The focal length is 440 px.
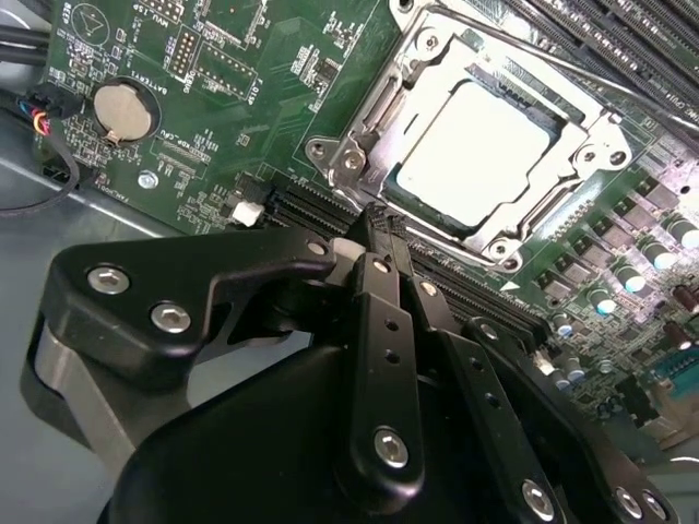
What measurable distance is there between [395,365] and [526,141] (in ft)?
0.341

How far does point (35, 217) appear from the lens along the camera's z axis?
15.3 cm

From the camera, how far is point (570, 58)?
13.8 centimetres

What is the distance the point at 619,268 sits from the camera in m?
0.182

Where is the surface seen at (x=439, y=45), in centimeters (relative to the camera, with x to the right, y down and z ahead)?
(2.9, -6.7, 13.4)

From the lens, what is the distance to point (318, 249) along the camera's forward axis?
11.1cm

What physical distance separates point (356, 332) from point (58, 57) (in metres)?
0.145

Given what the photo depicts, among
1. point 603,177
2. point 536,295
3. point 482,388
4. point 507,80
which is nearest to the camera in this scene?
point 482,388

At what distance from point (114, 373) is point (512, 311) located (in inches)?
6.69

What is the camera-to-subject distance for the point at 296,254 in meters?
0.103

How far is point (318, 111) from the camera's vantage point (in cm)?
15.3

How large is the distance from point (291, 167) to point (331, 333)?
8.2 centimetres

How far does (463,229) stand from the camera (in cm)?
17.1

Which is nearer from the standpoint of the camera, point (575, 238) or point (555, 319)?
point (575, 238)

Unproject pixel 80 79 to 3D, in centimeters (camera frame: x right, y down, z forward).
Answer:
(-9.4, -6.4, 15.1)

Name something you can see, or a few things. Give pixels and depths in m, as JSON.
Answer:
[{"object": "cpu cover", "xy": [377, 115], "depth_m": 0.146}, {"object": "coin battery", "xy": [121, 109], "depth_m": 0.150}]

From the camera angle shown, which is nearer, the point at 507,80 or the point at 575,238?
the point at 507,80

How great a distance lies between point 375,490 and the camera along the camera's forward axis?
5.7 centimetres
